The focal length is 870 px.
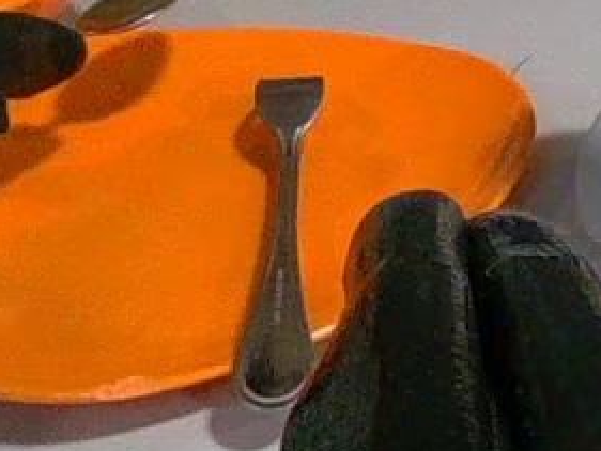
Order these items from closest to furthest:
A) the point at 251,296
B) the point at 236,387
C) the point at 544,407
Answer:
the point at 544,407, the point at 236,387, the point at 251,296

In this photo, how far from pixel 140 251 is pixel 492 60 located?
0.554 ft

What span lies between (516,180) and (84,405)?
0.480 ft

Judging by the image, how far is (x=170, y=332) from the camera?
0.254m

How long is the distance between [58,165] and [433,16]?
0.185 meters

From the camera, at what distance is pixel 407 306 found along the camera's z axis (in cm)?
7.3

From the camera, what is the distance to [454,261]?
81mm

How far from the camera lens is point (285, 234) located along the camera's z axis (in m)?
0.263

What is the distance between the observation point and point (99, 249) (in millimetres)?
291

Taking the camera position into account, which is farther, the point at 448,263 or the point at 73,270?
the point at 73,270

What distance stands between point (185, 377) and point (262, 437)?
0.025 metres

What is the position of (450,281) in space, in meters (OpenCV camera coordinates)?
(0.014, 0.005, 0.077)

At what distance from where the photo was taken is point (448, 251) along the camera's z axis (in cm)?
8.2

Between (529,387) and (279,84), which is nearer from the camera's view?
(529,387)

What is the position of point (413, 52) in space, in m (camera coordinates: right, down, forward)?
(0.048, -0.072, 0.355)

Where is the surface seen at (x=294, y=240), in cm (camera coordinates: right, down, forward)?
(-0.1, 0.4, 25.8)

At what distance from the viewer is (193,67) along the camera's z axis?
1.230 feet

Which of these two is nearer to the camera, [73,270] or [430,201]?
[430,201]

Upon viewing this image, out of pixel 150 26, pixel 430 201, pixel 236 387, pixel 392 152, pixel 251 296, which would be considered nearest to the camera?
pixel 430 201

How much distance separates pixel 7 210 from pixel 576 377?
0.902 ft

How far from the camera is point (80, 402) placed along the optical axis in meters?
0.224

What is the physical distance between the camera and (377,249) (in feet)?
0.278

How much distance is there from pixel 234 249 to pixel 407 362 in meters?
0.216
